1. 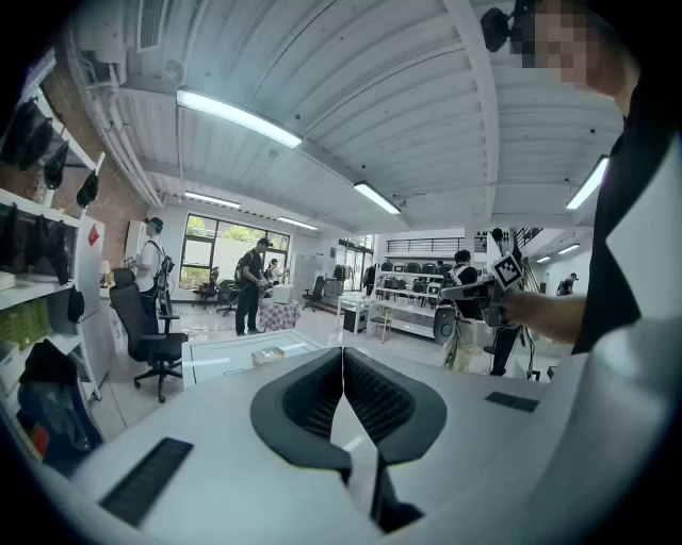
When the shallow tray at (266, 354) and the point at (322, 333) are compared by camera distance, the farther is the point at (322, 333).
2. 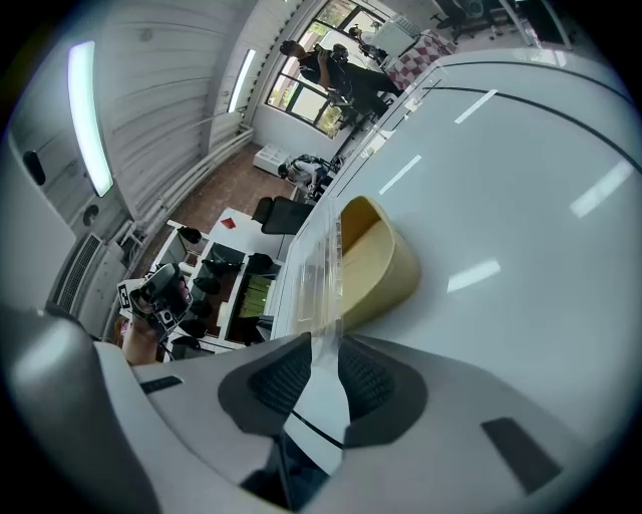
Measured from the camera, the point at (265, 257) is 5.3 ft away.
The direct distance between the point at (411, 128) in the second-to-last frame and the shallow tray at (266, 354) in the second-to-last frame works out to 7.9 ft.
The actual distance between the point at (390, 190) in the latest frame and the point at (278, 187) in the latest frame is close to 11.6 ft.
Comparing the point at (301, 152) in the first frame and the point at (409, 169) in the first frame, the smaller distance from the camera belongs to the point at (301, 152) in the first frame.
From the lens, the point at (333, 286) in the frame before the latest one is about 19.1 ft away.
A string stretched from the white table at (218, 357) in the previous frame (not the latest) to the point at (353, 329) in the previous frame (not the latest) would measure 10.1 ft.
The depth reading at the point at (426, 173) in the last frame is 0.4 ft.
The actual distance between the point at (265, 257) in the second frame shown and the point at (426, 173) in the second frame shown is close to 5.5 ft.
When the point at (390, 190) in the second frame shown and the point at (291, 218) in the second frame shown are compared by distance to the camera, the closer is the point at (390, 190) in the second frame shown.
